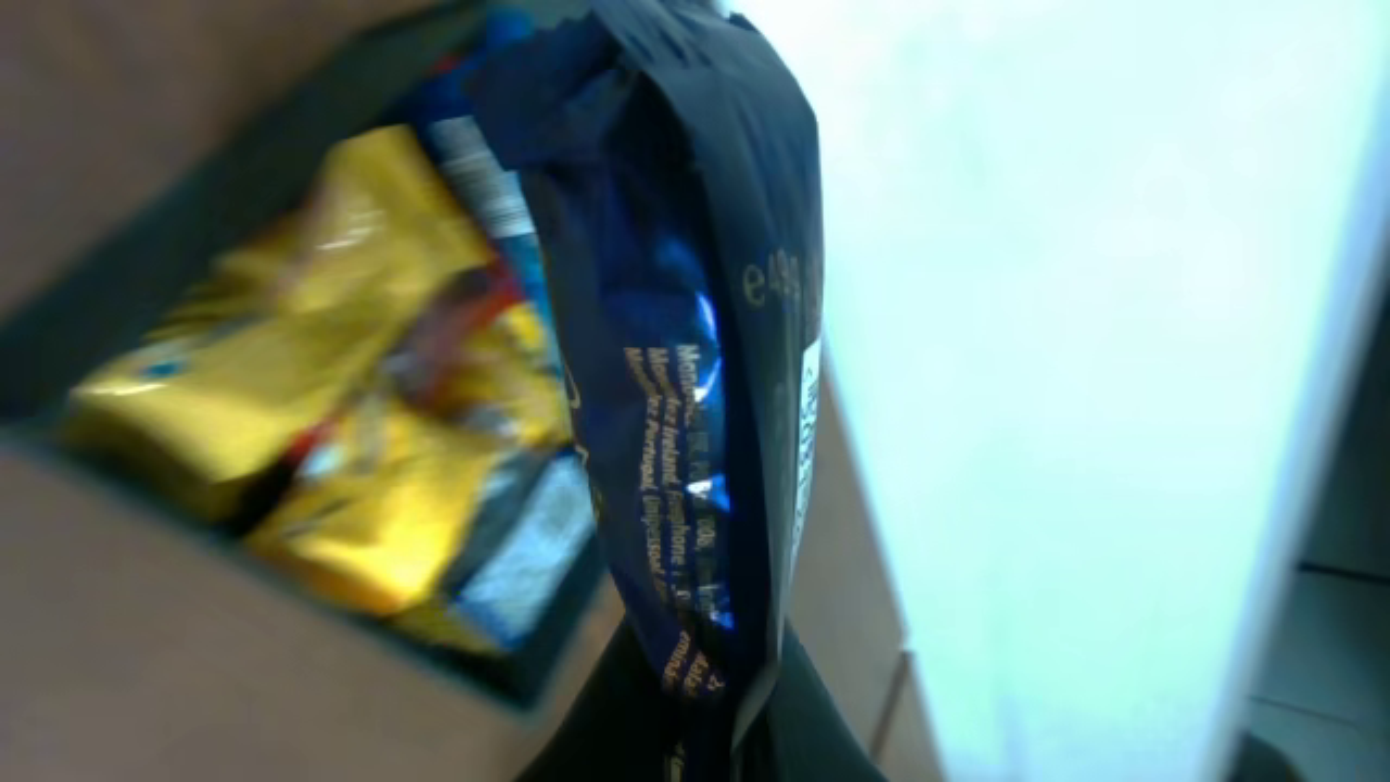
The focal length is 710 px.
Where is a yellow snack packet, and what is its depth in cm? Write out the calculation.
Pixel: (196, 409)
Edge pixels: (133, 468), (439, 185)
Apparent size = √((439 − 133)² + (468 − 185)²) = 417 px
True size ≈ 11.1 cm
Distance from the camera = focal length × true size ÷ apparent size = 710 × 11.1 ÷ 417 = 18.9 cm
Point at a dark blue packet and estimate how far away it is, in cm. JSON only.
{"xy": [717, 329], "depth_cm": 6.7}
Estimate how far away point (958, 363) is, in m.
0.605
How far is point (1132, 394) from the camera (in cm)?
54.7
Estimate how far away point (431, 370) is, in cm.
25.0
